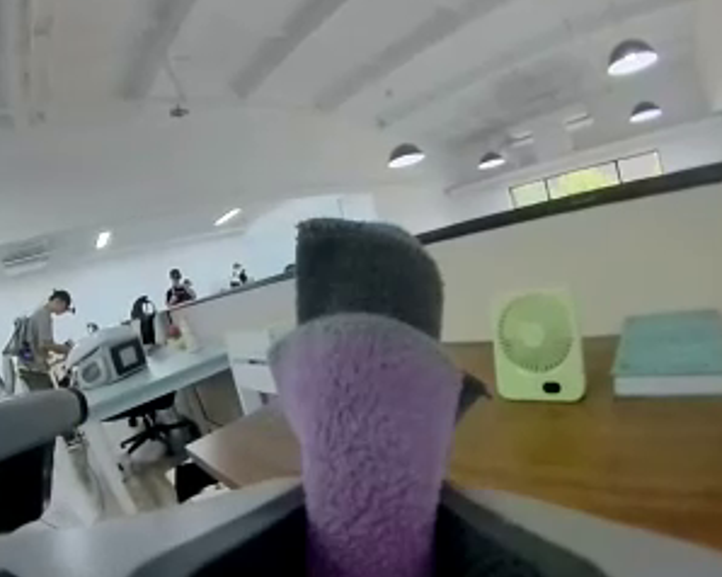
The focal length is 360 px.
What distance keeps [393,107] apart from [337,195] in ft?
5.27

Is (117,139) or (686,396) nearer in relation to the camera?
(686,396)

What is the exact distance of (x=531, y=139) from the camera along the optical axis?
569.0 centimetres

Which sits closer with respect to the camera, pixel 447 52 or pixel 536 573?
pixel 536 573

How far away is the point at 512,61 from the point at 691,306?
16.629ft

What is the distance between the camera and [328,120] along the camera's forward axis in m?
5.29

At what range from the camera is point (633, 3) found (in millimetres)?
3052

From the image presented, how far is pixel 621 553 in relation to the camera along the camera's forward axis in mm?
50

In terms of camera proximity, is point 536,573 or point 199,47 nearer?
point 536,573

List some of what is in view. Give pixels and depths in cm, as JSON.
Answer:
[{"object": "fan", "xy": [534, 345], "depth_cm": 49.7}, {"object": "cloth", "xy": [362, 500], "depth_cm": 7.6}]

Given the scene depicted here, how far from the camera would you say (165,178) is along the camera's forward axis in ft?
13.77

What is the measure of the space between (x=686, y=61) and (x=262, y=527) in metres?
6.66

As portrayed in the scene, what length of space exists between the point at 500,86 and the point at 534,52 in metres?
0.77

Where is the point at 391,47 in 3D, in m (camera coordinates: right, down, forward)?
(0.347, -3.017, 4.092)

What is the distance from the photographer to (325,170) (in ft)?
17.62

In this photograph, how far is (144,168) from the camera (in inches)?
158.23

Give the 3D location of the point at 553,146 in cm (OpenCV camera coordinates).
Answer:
(322.4, -242.5, 548.7)

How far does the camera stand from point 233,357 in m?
1.42
